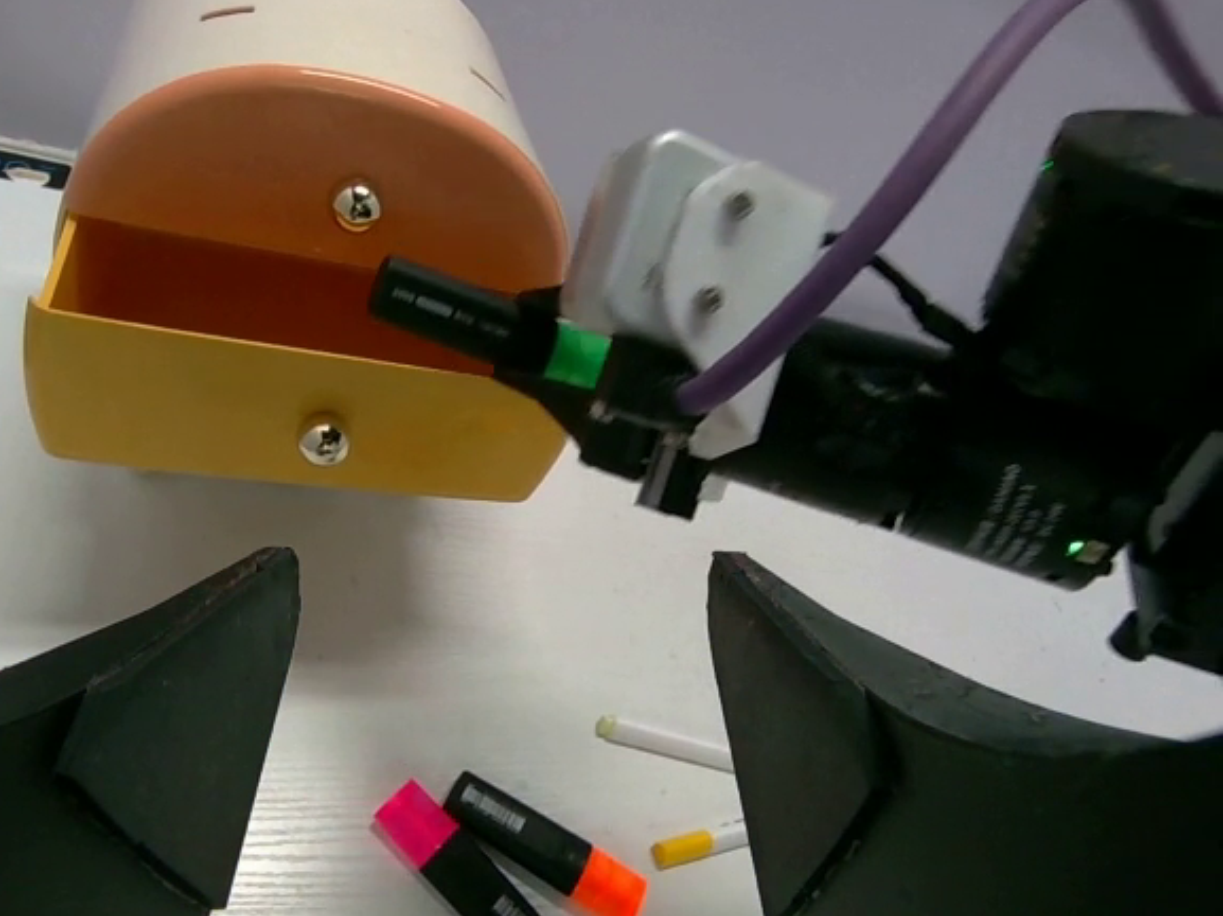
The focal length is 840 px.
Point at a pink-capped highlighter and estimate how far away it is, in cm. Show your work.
Location: (444, 853)
Edges: (450, 905), (493, 864)
Apparent size = √((493 − 450)² + (905 − 864)²) = 59 px
True size ≈ 2.5 cm
Distance = focal length × true size ÷ apparent size = 840 × 2.5 ÷ 59 = 35.6 cm
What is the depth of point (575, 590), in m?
0.521
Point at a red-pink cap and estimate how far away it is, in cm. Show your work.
Location: (410, 817)
Edges: (390, 799), (439, 848)
Apparent size = √((439 − 390)² + (848 − 799)²) = 69 px
True size ≈ 3.2 cm
Distance = focal length × true size ÷ apparent size = 840 × 3.2 ÷ 69 = 39.0 cm
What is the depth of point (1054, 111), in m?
0.749
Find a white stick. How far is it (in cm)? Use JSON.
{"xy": [626, 732], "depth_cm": 46.0}
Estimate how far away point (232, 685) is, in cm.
11.8
